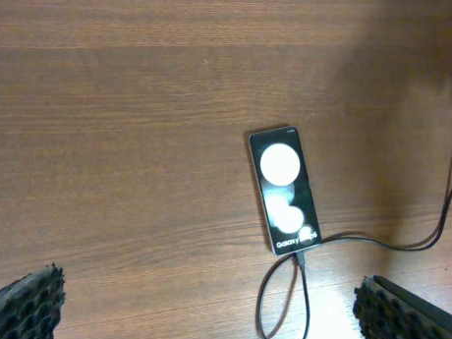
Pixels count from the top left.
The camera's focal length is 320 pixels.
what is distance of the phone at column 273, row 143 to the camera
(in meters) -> 0.428 m.
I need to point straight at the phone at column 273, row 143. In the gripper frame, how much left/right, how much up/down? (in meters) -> Right by 0.076 m, down by 0.076 m.
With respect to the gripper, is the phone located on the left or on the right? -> Right.
